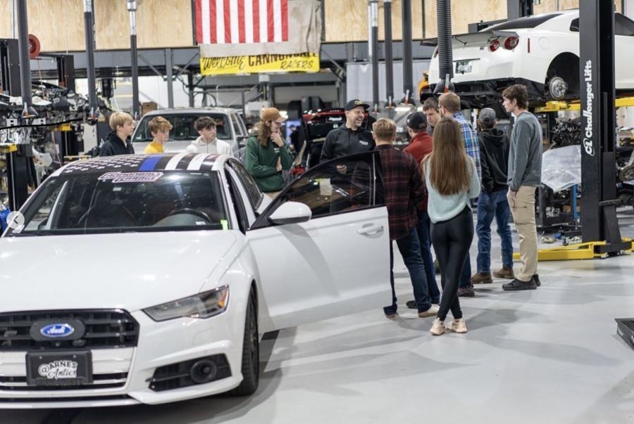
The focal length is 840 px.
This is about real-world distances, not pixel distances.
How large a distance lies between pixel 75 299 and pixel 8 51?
7889 millimetres

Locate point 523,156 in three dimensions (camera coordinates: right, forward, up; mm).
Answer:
(1759, 7203, 475)

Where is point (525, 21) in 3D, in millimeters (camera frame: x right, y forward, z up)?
(2835, 11492, 2600)

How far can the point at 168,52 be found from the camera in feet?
75.2

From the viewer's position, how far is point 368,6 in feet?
66.9

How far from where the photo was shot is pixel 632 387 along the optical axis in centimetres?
467

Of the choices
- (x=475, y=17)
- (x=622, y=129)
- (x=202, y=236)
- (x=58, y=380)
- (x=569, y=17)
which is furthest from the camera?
(x=475, y=17)

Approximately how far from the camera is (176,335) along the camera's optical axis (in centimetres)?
400

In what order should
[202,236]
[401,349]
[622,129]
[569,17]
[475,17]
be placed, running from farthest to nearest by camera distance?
[475,17], [622,129], [569,17], [401,349], [202,236]

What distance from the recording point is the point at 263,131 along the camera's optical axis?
804cm

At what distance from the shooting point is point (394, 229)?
6.31 metres

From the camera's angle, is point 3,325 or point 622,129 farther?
point 622,129

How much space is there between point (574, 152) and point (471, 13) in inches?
515

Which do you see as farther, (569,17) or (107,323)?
(569,17)

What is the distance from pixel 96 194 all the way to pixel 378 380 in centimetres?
207

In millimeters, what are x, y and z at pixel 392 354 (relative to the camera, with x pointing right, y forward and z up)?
(492, 5531, -933)

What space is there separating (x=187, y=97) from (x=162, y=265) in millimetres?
26761

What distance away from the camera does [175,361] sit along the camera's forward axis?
157 inches

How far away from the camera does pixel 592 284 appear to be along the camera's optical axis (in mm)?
7805

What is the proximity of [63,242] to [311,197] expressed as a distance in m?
1.73

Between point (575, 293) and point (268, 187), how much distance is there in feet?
9.88

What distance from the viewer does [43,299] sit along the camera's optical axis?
4.02m

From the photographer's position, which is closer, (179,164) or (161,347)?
(161,347)
